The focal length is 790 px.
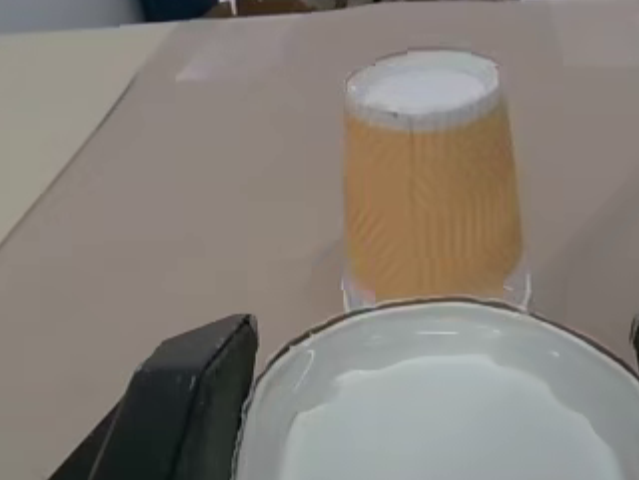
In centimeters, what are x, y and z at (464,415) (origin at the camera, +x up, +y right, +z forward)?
(-2.0, 1.7, 8.9)

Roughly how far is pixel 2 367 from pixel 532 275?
0.20 m

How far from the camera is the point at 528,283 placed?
277mm

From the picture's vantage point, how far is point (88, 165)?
0.42m

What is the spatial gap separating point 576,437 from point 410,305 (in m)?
0.03

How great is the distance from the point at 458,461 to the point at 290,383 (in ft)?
0.07

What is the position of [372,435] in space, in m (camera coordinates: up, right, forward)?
(-0.022, 0.006, 0.088)

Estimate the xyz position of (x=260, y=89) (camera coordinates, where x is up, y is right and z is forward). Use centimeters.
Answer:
(8.8, -3.4, 47.5)

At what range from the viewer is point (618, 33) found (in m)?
0.47

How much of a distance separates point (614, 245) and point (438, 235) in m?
0.09

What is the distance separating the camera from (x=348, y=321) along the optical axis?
0.318 feet

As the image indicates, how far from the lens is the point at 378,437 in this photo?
8.8 cm

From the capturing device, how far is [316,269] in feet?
1.02

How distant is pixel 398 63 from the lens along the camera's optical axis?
26.1cm

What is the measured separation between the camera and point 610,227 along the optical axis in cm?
30.6

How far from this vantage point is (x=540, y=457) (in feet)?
0.27
